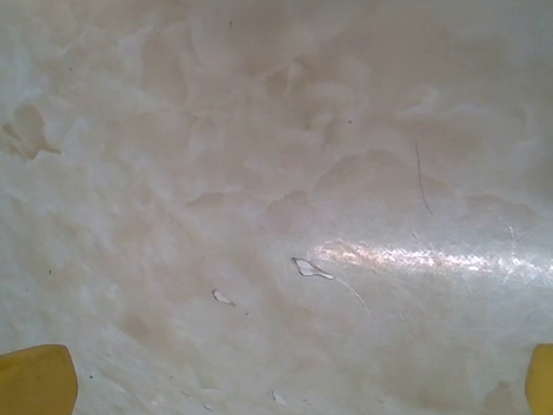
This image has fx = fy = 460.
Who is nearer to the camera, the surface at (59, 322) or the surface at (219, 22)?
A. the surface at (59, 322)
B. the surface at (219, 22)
B. the surface at (219, 22)
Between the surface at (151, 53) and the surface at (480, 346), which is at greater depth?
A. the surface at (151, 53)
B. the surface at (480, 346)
A. the surface at (151, 53)
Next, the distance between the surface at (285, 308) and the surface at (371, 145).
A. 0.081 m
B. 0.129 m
A. 0.081 m
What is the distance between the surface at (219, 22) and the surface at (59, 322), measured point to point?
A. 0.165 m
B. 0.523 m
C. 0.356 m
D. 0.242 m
D. 0.242 m
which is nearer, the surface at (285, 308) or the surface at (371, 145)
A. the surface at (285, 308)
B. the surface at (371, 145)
B. the surface at (371, 145)
